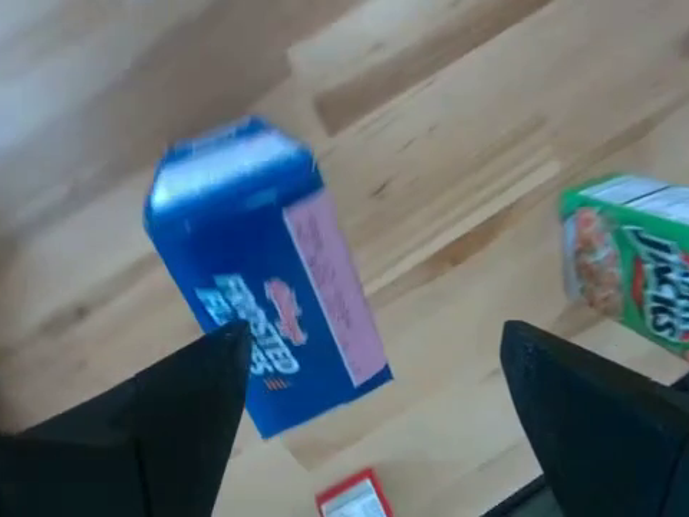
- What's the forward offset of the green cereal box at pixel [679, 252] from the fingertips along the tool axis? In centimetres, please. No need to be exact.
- ~11 cm
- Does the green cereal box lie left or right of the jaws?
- right
